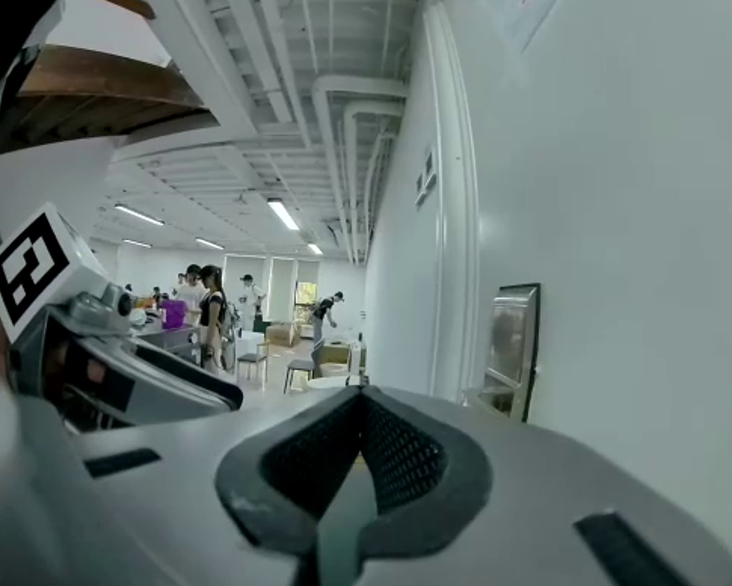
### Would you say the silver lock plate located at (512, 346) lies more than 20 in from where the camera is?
No.

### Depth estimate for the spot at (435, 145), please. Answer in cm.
Roughly 50.2 cm from the viewpoint.

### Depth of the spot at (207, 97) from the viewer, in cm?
The depth is 95.7 cm.

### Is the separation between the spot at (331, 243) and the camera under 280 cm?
No.

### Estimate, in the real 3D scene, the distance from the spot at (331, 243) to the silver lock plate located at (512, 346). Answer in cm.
Close to 352.4 cm.

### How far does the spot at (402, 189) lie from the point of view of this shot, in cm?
It's 108.2 cm away.

